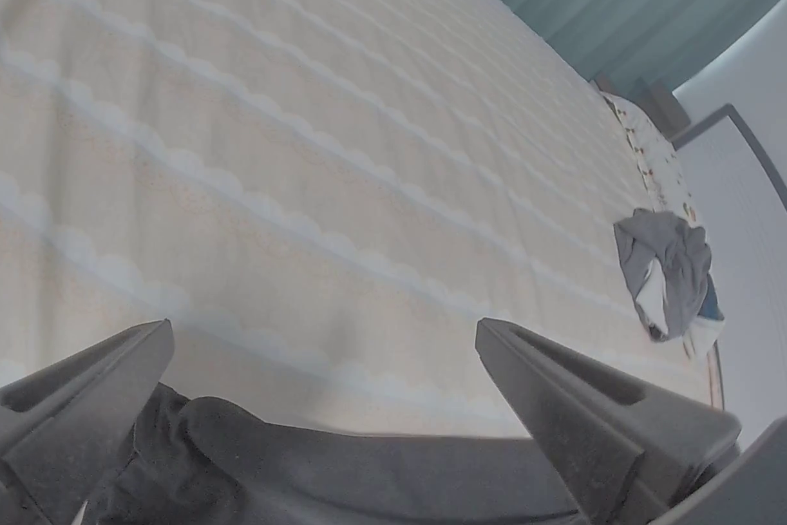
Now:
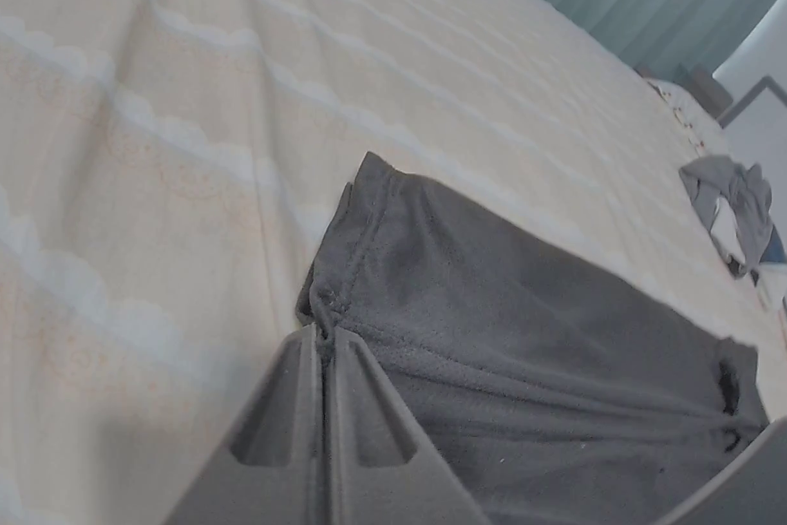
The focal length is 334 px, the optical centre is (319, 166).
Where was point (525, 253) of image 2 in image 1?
[335, 452]
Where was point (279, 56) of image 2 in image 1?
[80, 216]
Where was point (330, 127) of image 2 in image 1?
[124, 324]
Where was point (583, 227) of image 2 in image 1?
[447, 377]
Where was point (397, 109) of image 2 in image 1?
[219, 274]
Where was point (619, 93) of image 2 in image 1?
[567, 127]
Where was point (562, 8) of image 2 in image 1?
[525, 7]
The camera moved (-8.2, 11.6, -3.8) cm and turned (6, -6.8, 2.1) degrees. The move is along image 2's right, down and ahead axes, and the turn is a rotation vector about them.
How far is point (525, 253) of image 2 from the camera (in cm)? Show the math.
Same point in image 1: (335, 452)
Lens distortion: too large to triangulate
Depth ≈ 16.1 cm
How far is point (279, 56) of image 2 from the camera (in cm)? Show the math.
Same point in image 1: (80, 216)
Lens distortion: too large to triangulate
Depth ≈ 20.2 cm
